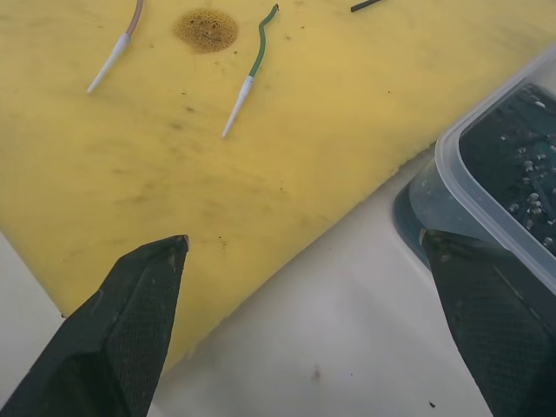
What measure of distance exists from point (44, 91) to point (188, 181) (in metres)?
0.09

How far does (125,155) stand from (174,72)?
61 mm

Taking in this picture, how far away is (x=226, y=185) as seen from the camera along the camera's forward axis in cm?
16.8

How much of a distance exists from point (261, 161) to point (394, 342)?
0.371ft

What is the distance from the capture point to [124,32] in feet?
0.63

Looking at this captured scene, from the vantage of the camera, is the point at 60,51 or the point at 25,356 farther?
the point at 60,51

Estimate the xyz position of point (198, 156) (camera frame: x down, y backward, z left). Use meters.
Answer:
(-0.024, -0.172, 0.040)

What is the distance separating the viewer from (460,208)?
0.15 metres

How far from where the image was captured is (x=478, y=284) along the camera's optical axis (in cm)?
7.4

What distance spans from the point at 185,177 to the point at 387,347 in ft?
0.42

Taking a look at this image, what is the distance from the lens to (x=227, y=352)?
14.4 centimetres

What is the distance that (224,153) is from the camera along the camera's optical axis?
0.577 ft

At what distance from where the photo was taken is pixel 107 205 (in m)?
0.15

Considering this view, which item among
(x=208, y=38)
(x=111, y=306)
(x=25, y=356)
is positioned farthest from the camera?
(x=208, y=38)

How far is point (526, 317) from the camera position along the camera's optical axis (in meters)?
0.06

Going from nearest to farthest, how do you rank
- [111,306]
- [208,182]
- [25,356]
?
[111,306] < [25,356] < [208,182]

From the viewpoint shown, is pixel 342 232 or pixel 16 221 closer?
pixel 16 221

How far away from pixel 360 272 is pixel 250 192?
0.07m

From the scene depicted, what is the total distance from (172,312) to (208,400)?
0.07 m

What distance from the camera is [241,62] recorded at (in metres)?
0.21

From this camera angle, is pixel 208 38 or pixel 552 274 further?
pixel 208 38

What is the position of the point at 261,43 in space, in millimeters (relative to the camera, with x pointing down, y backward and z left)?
(-103, -217, 11)

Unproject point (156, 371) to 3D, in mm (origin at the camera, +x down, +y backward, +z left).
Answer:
(38, -77, 28)
